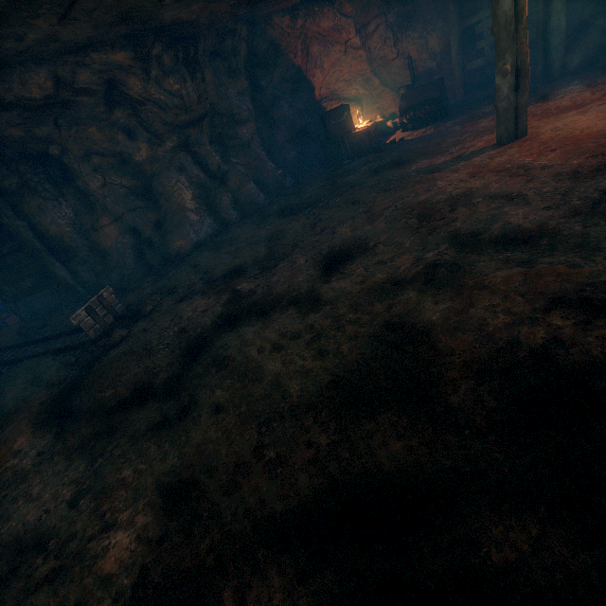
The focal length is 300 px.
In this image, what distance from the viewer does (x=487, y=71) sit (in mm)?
12383

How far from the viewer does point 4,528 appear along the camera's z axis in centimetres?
312

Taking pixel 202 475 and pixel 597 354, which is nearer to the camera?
pixel 597 354

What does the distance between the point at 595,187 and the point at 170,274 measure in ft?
28.0

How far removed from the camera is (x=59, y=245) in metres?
8.66

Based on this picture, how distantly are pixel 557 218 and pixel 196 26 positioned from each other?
8404mm

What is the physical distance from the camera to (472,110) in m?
10.0

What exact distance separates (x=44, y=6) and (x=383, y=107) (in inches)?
515

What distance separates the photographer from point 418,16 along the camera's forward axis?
40.3 feet

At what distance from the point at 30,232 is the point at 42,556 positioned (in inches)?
346

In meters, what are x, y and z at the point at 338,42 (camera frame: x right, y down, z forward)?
(1.49, -10.92, 12.68)

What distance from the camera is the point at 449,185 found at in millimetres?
5863

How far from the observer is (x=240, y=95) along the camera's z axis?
11.2 m

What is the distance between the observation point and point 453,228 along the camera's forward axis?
457cm

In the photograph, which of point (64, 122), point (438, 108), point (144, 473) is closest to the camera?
point (144, 473)

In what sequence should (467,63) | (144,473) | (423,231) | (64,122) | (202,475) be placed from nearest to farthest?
(202,475) → (144,473) → (423,231) → (64,122) → (467,63)

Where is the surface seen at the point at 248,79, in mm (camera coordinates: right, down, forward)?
(-2100, -8638, 11688)

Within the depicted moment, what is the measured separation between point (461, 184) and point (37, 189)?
1069 cm

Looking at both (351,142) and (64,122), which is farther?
(351,142)

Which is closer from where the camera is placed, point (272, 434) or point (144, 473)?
point (272, 434)

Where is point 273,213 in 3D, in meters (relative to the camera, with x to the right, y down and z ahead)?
(-0.94, -2.81, 9.51)

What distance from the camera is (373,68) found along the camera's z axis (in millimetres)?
13906

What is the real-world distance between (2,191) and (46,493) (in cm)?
881
